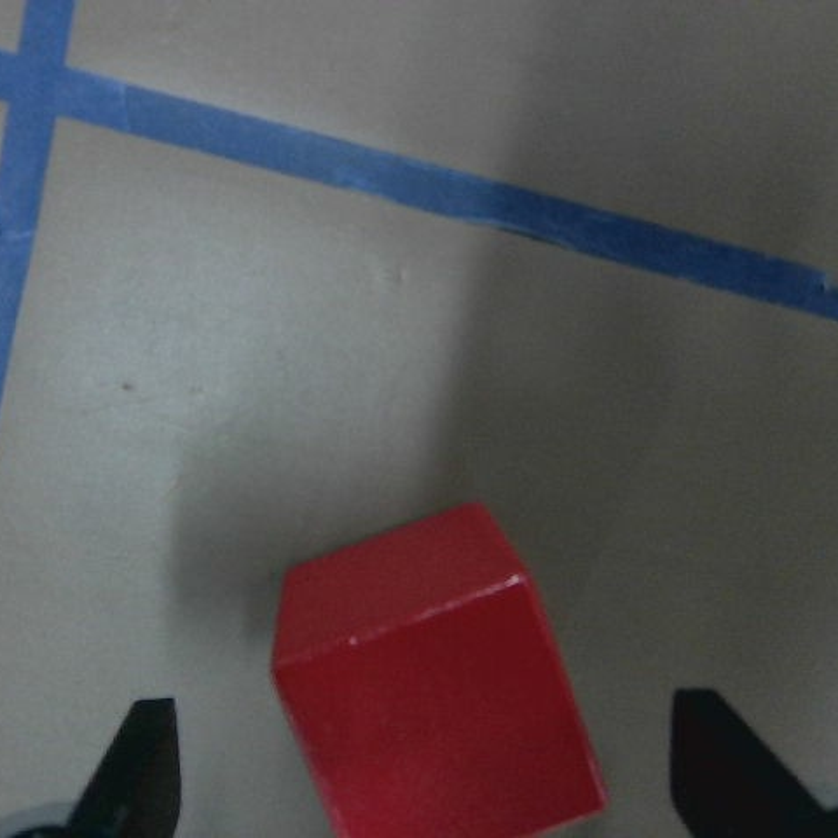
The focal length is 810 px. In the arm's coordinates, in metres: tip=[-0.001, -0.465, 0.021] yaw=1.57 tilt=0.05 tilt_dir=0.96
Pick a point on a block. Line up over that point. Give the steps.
Block: pixel (423, 681)
Spot straight below the gripper: (418, 712)
Error right in the image: about -0.001 m
Error up in the image: about 0.016 m
Image right, in the arm's axes = (cos(yaw), sin(yaw)) = (cos(1.57), sin(1.57)) = (0.001, 1.000)
Image up, in the arm's axes = (-sin(yaw), cos(yaw)) = (-1.000, 0.001)
Move = error right * image right + error up * image up = -0.001 * (0.001, 1.000) + 0.016 * (-1.000, 0.001) = (-0.016, -0.001) m
Target = tip + move = (-0.001, -0.465) + (-0.016, -0.001) = (-0.017, -0.466) m
Length of the move = sqrt((-0.016)^2 + (-0.001)^2) = 0.016 m
Lined up to begin with (within 0.02 m)? 0.016 < 0.02, so yes
